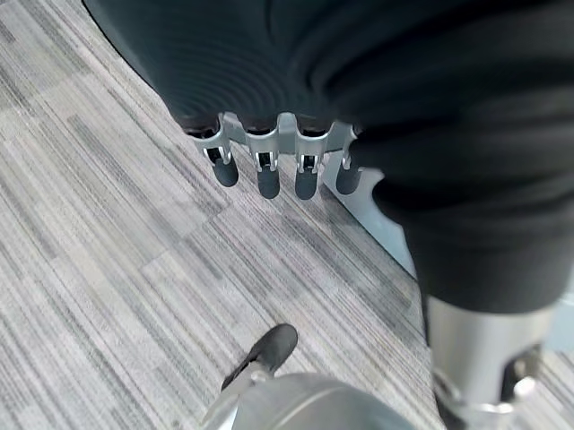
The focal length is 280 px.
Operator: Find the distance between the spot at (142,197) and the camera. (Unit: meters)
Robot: I'd estimate 0.61 m.
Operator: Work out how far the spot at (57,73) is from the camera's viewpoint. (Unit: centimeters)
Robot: Around 68 cm.
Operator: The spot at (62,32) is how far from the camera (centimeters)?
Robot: Roughly 72 cm from the viewpoint.
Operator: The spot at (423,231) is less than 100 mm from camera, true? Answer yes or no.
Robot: yes
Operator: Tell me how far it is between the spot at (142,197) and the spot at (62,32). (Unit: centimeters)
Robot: Around 54 cm, point to point.
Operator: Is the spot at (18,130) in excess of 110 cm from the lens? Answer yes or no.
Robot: no
